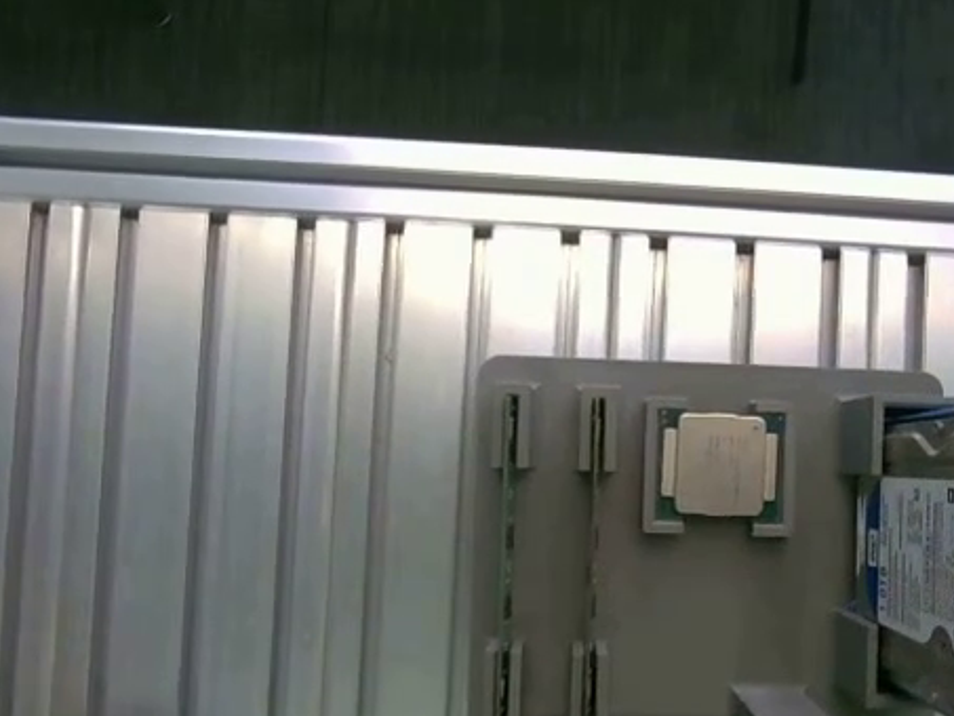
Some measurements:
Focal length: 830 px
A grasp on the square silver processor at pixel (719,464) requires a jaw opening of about 4.4 cm.
